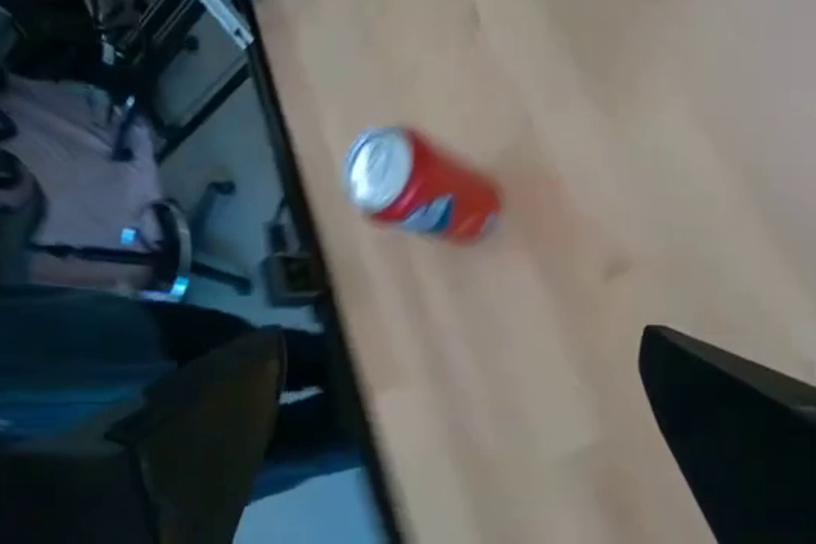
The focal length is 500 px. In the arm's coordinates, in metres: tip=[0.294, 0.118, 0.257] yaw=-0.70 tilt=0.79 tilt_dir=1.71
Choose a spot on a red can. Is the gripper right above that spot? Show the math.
Red can: at (414, 186)
Spot straight below the gripper: (679, 343)
Error right in the picture ≈ -0.119 m
Error up in the picture ≈ 0.093 m
Picture right, in the arm's axes = (cos(yaw), sin(yaw)) = (cos(-0.70), sin(-0.70)) = (0.765, -0.644)
Picture up, in the arm's axes = (-sin(yaw), cos(yaw)) = (0.644, 0.765)
Move = error right × picture right + error up × picture up = -0.119 × (0.765, -0.644) + 0.093 × (0.644, 0.765) = (-0.031, 0.148) m
New position = tip + move = (0.294, 0.118) + (-0.031, 0.148) = (0.263, 0.266) m
Distance to move = √((-0.031)² + 0.148²) = 0.151 m
Lined up (within 0.02 m)? 0.151 ≥ 0.02, so no
